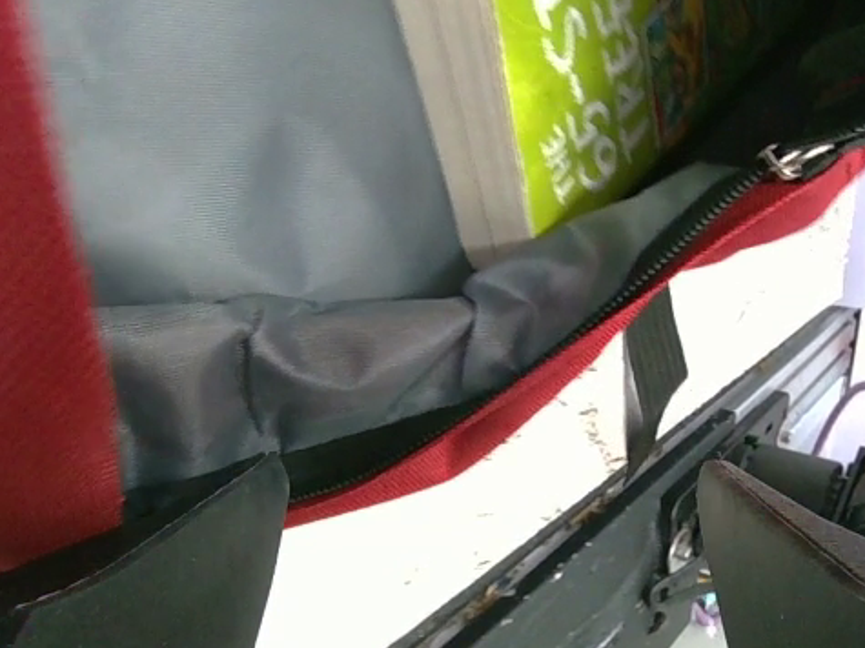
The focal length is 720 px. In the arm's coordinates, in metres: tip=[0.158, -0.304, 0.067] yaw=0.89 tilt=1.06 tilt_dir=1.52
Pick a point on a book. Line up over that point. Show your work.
Book: pixel (567, 59)
Going straight down, the gripper lands at: (346, 431)
Error right in the image ≈ 0.053 m
Error up in the image ≈ 0.085 m
Image right, in the arm's axes = (cos(yaw), sin(yaw)) = (cos(0.89), sin(0.89)) = (0.629, 0.777)
Image up, in the arm's axes = (-sin(yaw), cos(yaw)) = (-0.777, 0.629)
Move = error right · image right + error up · image up = 0.053 · (0.629, 0.777) + 0.085 · (-0.777, 0.629) = (-0.033, 0.095) m
New position = tip + move = (0.158, -0.304) + (-0.033, 0.095) = (0.125, -0.209) m
Distance to move = √((-0.033)² + 0.095²) = 0.101 m
Lined up to begin with (within 0.02 m)? 0.101 ≥ 0.02, so no
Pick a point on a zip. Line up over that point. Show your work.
Zip: pixel (798, 161)
Going straight down, the gripper lands at: (346, 431)
Error right in the image ≈ 0.086 m
Error up in the image ≈ 0.062 m
Image right, in the arm's axes = (cos(yaw), sin(yaw)) = (cos(0.89), sin(0.89)) = (0.629, 0.777)
Image up, in the arm's axes = (-sin(yaw), cos(yaw)) = (-0.777, 0.629)
Move = error right · image right + error up · image up = 0.086 · (0.629, 0.777) + 0.062 · (-0.777, 0.629) = (0.006, 0.106) m
New position = tip + move = (0.158, -0.304) + (0.006, 0.106) = (0.164, -0.198) m
Distance to move = √(0.006² + 0.106²) = 0.106 m
Lined up to begin with (within 0.02 m)? 0.106 ≥ 0.02, so no
